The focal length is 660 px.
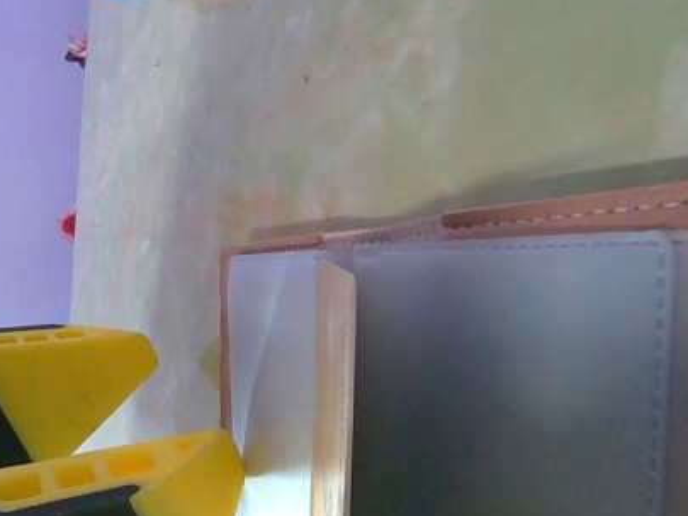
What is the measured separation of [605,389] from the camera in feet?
0.26

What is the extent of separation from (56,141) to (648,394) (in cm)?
68.4

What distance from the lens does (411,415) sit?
111mm

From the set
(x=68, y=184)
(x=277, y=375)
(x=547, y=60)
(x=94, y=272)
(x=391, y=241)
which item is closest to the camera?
(x=547, y=60)

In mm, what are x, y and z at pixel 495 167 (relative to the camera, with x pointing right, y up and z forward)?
(23, 14, 105)

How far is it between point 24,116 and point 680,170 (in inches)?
26.96

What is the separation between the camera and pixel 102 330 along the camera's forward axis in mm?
248

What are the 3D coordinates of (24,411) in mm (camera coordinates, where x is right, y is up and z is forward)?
(-114, -55, 229)

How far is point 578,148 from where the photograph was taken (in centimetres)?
9.0

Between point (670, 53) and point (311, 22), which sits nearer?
point (670, 53)

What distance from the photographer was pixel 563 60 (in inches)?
3.71

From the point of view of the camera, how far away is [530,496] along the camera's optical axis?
88mm

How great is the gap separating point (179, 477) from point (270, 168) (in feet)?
0.29

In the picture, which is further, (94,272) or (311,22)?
(94,272)

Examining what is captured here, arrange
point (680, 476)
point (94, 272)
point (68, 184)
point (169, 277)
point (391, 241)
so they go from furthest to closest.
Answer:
point (68, 184) > point (94, 272) > point (169, 277) > point (391, 241) > point (680, 476)

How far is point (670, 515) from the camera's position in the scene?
0.07m

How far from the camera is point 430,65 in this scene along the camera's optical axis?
123 mm

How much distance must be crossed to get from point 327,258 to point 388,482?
0.149ft

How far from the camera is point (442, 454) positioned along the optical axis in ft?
0.34

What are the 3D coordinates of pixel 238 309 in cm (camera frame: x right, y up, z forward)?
(-2.8, -1.4, 17.6)

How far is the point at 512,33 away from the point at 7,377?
0.664 feet

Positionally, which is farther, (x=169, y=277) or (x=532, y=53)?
(x=169, y=277)
